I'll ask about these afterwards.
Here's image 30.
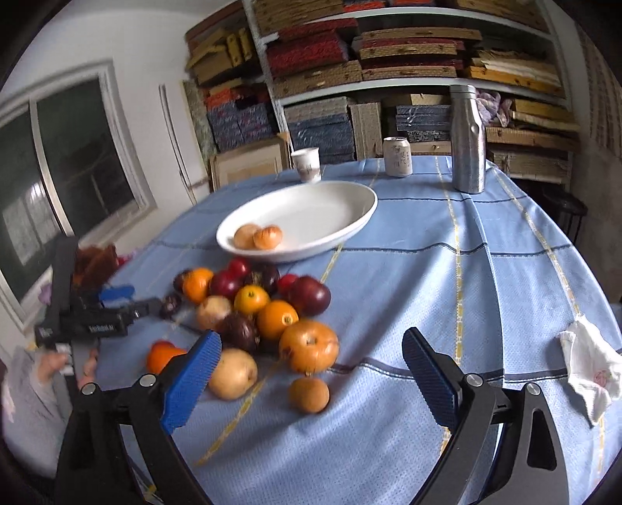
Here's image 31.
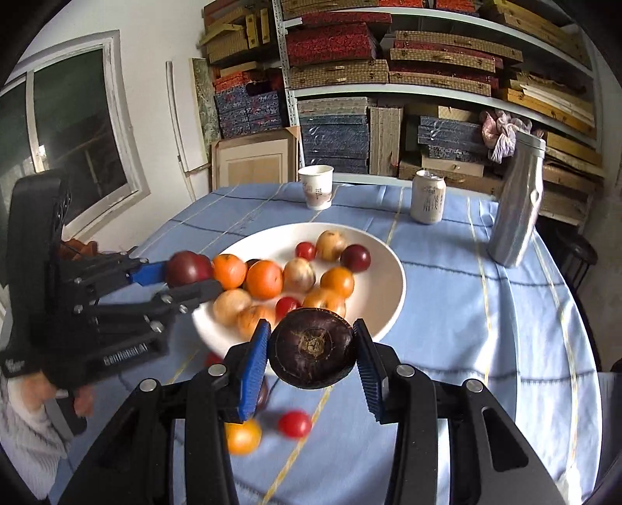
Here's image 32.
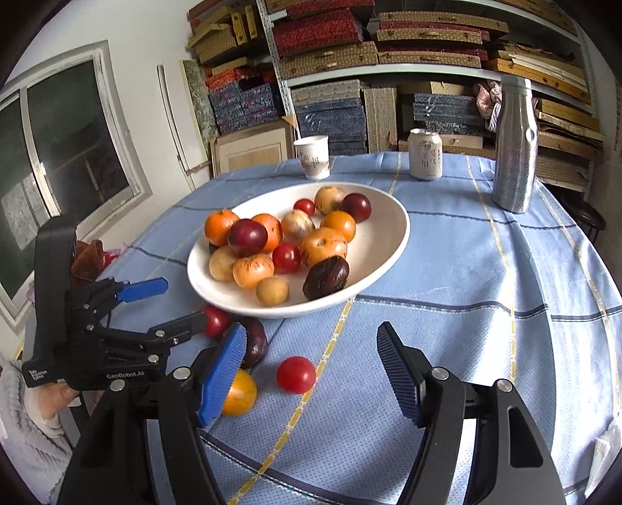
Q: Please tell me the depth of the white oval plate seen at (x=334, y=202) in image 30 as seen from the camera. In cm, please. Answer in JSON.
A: {"result_cm": 42.2}
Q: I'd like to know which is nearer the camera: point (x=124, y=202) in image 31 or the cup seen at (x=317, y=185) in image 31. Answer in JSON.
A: {"result": "cup seen at (x=317, y=185) in image 31"}
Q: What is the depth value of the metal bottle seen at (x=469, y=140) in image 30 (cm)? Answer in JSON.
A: {"result_cm": 31.9}
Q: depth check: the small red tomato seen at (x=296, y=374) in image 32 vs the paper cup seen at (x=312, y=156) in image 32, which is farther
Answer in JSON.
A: {"result": "paper cup"}
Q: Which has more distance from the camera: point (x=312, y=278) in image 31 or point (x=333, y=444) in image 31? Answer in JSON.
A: {"result": "point (x=312, y=278) in image 31"}
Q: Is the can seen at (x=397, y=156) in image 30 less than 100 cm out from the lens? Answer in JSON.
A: {"result": true}
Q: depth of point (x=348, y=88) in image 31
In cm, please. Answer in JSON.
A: {"result_cm": 97.8}
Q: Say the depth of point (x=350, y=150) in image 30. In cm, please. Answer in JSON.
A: {"result_cm": 132.3}
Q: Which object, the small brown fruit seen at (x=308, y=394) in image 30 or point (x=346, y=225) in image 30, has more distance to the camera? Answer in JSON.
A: {"result": "point (x=346, y=225) in image 30"}
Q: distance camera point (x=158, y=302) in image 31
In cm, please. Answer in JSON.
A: {"result_cm": 12.0}
